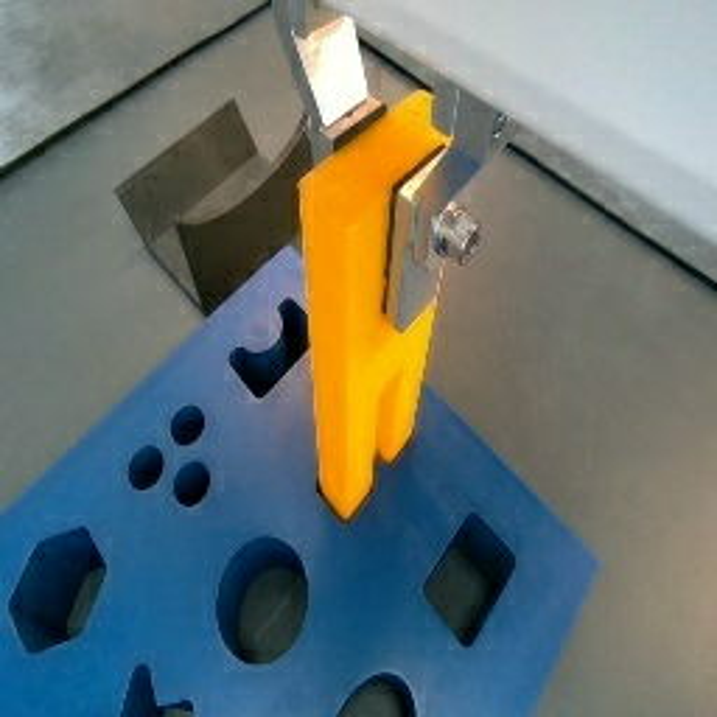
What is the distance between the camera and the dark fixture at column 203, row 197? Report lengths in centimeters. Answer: 37.7cm.
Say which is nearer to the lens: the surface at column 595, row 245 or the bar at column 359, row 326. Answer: The bar at column 359, row 326.
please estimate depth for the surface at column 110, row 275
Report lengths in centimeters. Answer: 34.8cm.
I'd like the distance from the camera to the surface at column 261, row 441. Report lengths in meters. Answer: 0.238m.
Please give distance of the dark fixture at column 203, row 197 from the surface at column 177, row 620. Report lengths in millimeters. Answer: 268mm.
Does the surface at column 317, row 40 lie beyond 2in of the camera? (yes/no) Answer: Yes.
